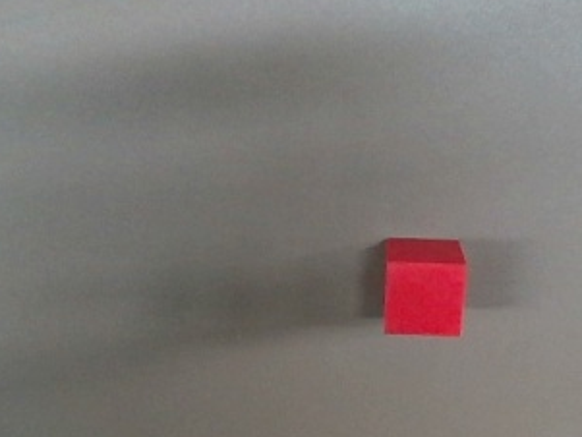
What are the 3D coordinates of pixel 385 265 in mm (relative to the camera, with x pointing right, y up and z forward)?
(42, -21, 327)

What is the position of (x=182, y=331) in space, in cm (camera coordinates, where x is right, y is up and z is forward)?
(-5.3, -5.7, 38.1)

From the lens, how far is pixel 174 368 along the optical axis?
0.387 metres

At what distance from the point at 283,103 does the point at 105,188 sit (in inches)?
3.71

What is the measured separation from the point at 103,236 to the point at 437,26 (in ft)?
0.609

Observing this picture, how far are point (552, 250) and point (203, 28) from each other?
7.49 inches

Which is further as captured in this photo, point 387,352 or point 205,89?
point 387,352

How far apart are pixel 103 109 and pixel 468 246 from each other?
181mm

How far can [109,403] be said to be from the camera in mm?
396

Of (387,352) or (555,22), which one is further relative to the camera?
(387,352)

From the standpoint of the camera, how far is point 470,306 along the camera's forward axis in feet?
1.181

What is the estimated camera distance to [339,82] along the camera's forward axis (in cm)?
33.9

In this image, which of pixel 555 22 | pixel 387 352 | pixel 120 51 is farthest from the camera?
pixel 387 352

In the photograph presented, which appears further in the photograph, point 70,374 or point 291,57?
point 70,374

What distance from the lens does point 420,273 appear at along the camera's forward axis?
12.77 inches

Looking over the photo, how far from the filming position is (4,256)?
0.380 m

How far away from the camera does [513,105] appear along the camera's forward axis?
33.2cm

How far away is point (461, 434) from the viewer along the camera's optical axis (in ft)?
1.245

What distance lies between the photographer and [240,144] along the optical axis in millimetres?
352

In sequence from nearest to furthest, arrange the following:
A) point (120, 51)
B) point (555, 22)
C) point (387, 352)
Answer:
point (555, 22)
point (120, 51)
point (387, 352)

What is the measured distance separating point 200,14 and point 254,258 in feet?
0.374

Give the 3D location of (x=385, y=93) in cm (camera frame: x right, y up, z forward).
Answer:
(4.3, 5.6, 33.8)

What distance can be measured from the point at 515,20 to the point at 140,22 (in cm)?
16.5
